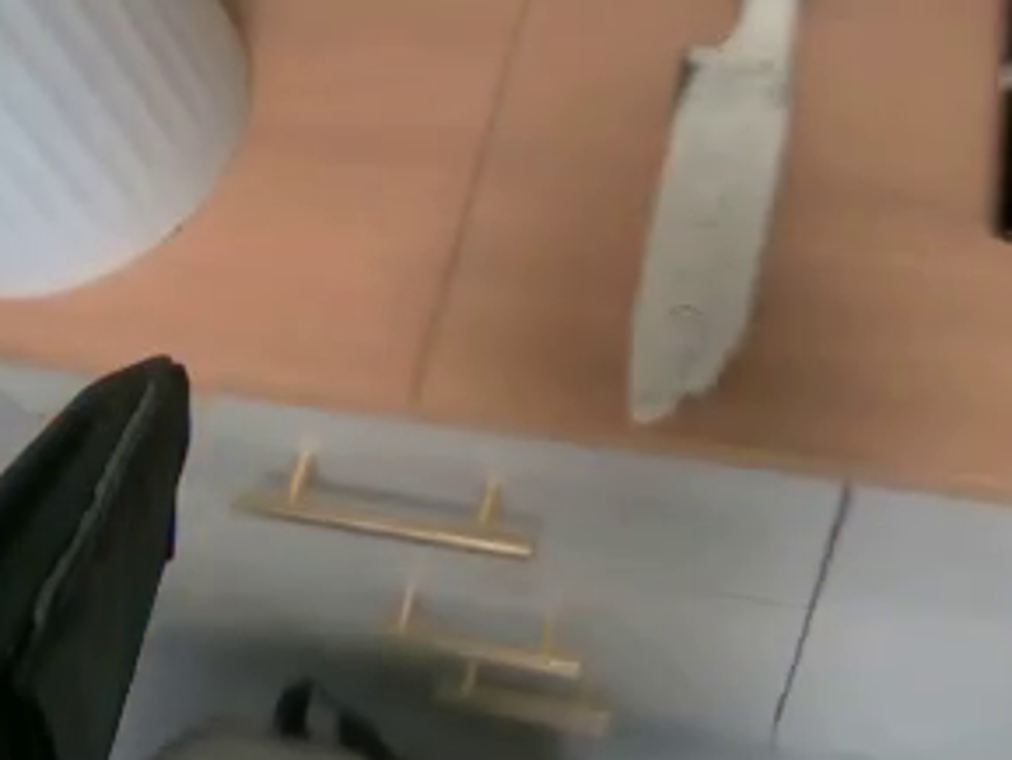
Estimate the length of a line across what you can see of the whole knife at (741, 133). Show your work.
Actual size ≈ 4.4 cm
Endpoints: (675, 118), (787, 144)
Size in the image = sqrt((787 - 675)^2 + (144 - 118)^2) = 115 px
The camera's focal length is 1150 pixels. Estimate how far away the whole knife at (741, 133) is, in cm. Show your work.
Depth = focal length * actual size / size in the image = 1150 * 4.4 / 115 = 44.0 cm
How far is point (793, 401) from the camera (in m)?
0.405
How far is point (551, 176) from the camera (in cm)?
45.1
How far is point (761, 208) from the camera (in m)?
0.422
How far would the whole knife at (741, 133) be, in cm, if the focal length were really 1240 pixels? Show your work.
Depth = focal length * actual size / size in the image = 1240 * 4.4 / 115 = 47.4 cm
